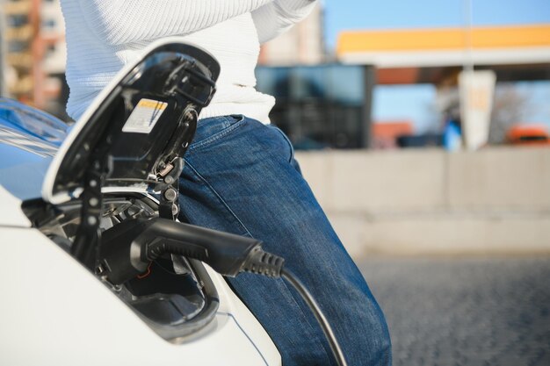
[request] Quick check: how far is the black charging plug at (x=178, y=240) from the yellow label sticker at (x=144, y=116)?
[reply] Between the black charging plug at (x=178, y=240) and the yellow label sticker at (x=144, y=116), the distance is 0.17 metres.
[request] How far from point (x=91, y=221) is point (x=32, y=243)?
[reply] Point (x=32, y=243) and point (x=91, y=221) sit about 0.09 metres from each other.
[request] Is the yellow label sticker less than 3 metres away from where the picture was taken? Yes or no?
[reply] yes
